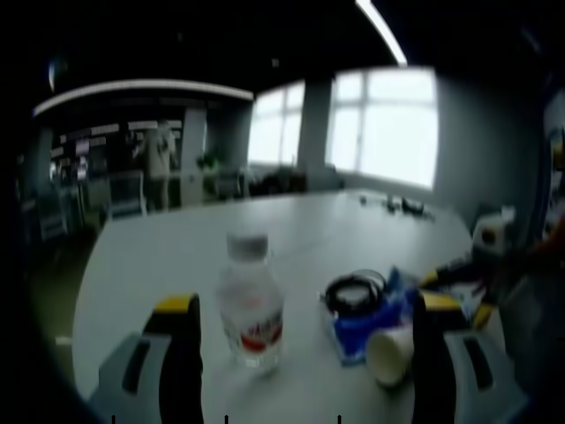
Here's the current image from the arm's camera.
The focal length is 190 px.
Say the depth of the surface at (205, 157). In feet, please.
~10 ft
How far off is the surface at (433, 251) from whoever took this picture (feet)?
~2 ft
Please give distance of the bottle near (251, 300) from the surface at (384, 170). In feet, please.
~9 ft
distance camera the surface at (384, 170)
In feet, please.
~8 ft
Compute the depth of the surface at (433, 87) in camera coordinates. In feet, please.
~5 ft
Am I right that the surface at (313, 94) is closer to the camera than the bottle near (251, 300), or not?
no
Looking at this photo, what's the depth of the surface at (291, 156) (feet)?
~11 ft
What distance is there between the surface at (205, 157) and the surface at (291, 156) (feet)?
~5 ft
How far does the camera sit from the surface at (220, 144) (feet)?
~17 ft
